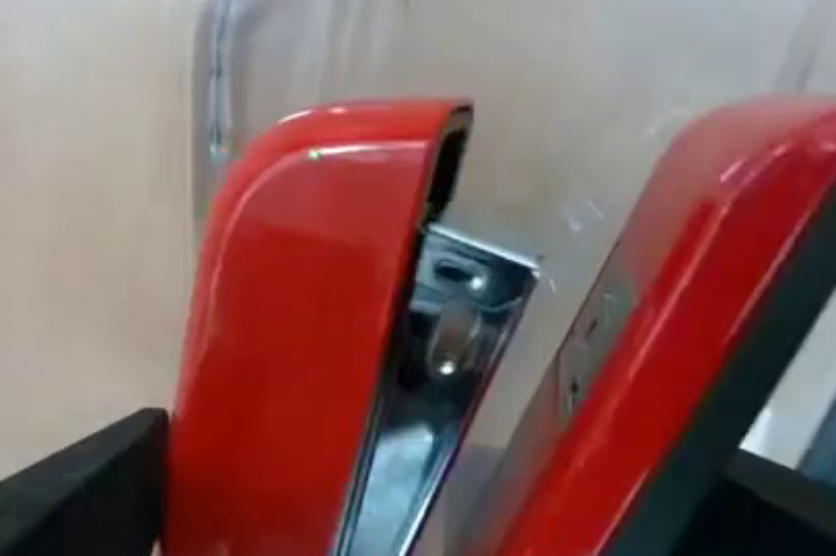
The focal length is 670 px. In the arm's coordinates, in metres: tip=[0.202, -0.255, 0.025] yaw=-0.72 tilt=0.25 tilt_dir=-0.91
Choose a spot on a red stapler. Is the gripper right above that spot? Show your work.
Red stapler: at (326, 346)
Going straight down, the gripper lands at: (391, 448)
Error right in the image ~ -0.015 m
Error up in the image ~ 0.028 m
Image right, in the arm's axes = (cos(yaw), sin(yaw)) = (cos(-0.72), sin(-0.72)) = (0.752, -0.659)
Image up, in the arm's axes = (-sin(yaw), cos(yaw)) = (0.659, 0.752)
Move = error right * image right + error up * image up = -0.015 * (0.752, -0.659) + 0.028 * (0.659, 0.752) = (0.007, 0.031) m
Goal = tip + move = (0.202, -0.255) + (0.007, 0.031) = (0.209, -0.224) m
Distance to move = sqrt(0.007**2 + 0.031**2) = 0.032 m
Lined up (within 0.02 m)? 0.032 >= 0.02, so no
